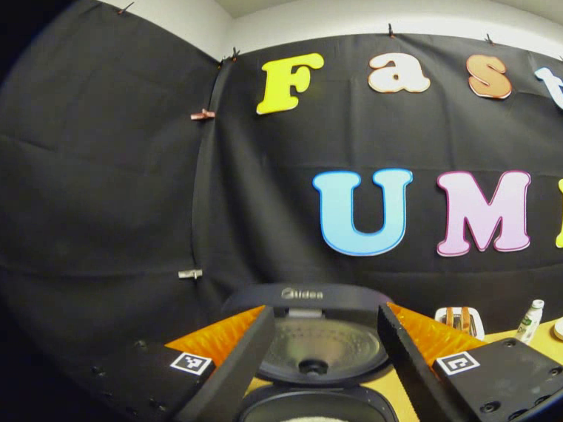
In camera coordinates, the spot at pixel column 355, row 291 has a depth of 8 in.
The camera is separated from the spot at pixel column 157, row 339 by 27 in.
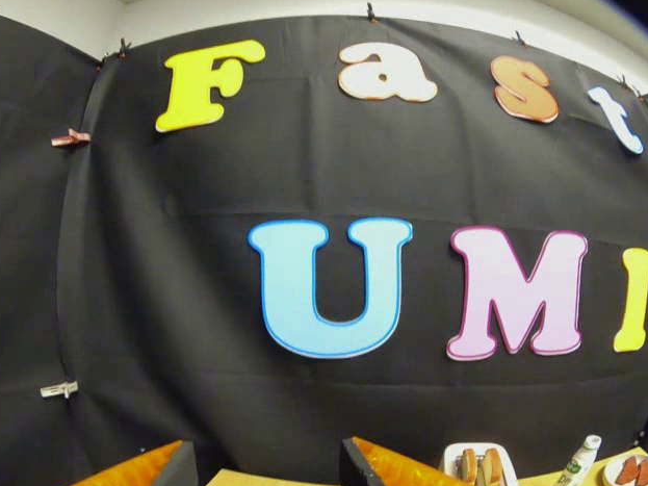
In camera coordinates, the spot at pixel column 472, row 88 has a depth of 27 in.
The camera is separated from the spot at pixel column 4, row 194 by 19 in.
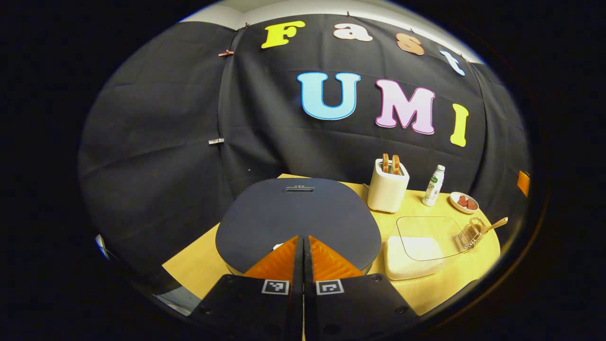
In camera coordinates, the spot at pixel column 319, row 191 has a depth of 10 in.
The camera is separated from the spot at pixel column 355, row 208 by 8 in.
